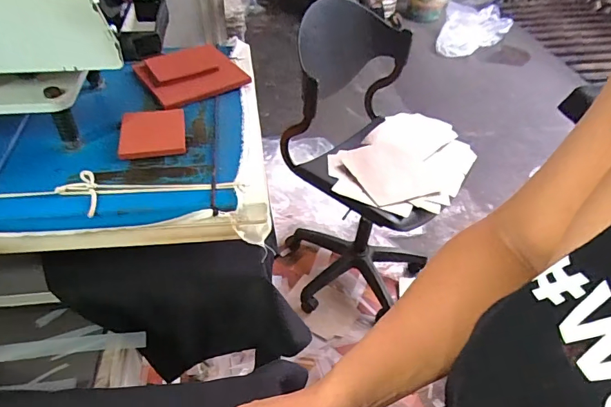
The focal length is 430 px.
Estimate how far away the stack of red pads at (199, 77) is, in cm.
60.7
